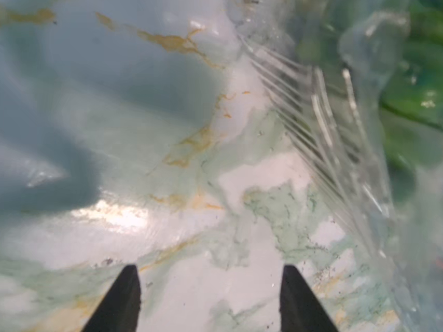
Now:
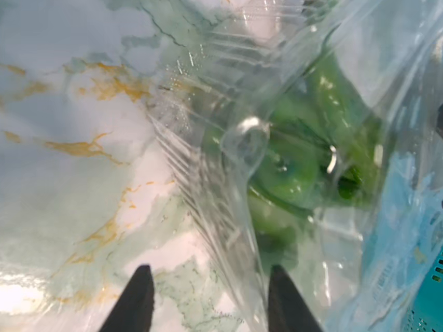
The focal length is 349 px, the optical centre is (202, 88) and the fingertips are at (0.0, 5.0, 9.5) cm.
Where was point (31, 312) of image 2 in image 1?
[129, 205]
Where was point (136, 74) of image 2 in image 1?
out of view
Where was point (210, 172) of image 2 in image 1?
[317, 82]
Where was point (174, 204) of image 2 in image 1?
[271, 120]
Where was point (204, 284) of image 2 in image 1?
[299, 211]
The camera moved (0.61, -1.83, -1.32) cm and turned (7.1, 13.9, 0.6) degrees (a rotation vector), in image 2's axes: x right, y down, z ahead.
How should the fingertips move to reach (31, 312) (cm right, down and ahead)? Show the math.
Match in image 1: (129, 205)
Lens distortion: small, but non-square pixels can throw off triangulation
Estimated depth ≈ 11.5 cm
Right of the camera ≈ -5.7 cm
Down from the camera ≈ 6.9 cm
From the fingertips = (right, down, depth) - fingertips = (-5.7, 6.9, 11.5) - (0.0, 5.0, 9.5) = (-5.7, 1.9, 2.0) cm
Between the fingers? no
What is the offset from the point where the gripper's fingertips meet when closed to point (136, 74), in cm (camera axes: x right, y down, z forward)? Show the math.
Match in image 1: out of view, so can't triangulate
Estimated depth ≈ 12.4 cm
Right of the camera = (x - centre x) · depth / focal length = (136 - 202) · 12.4 / 349 = -2.3 cm
Down from the camera = (y - centre y) · depth / focal length = (74 - 88) · 12.4 / 349 = -0.5 cm
From the fingertips = (right, down, depth) - fingertips = (-2.3, -0.5, 12.4) - (0.0, 5.0, 9.5) = (-2.3, -5.5, 2.9) cm
Between the fingers? no
